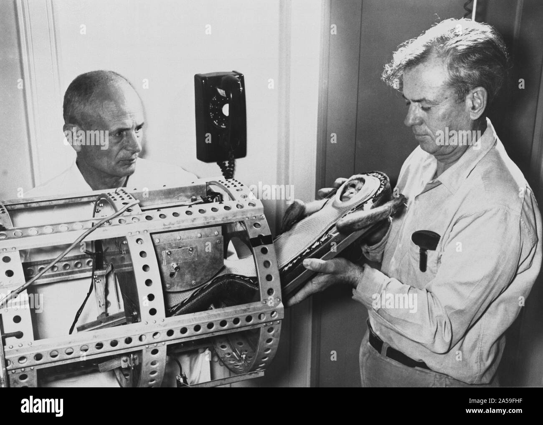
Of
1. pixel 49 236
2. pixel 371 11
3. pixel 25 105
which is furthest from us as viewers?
pixel 371 11

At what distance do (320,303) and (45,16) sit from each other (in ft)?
3.57

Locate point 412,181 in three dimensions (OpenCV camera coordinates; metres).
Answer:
(0.38, -0.08, 1.50)

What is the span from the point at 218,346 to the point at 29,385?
16.8 inches

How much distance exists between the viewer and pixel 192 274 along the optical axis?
3.75ft

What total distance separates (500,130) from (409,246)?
435mm

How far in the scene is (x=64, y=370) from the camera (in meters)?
1.29

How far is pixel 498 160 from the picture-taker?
1.35 m

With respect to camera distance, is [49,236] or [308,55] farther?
[308,55]

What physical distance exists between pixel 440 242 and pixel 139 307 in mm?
707

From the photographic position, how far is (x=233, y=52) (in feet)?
4.70

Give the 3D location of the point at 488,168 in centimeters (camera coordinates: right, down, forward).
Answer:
(52, -10, 133)

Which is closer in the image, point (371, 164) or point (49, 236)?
point (49, 236)

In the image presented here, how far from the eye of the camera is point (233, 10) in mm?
1405

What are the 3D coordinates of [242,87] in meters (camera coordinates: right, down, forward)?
(-0.08, -0.32, 1.45)

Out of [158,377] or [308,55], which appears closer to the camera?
[158,377]

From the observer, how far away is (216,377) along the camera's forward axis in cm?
154

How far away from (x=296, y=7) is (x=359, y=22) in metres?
0.18

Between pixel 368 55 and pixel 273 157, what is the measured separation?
0.38m

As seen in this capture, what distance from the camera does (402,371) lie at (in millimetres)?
1432

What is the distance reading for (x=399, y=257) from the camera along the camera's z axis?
1.44 metres

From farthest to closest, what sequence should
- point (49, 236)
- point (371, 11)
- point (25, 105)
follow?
point (371, 11) > point (25, 105) > point (49, 236)
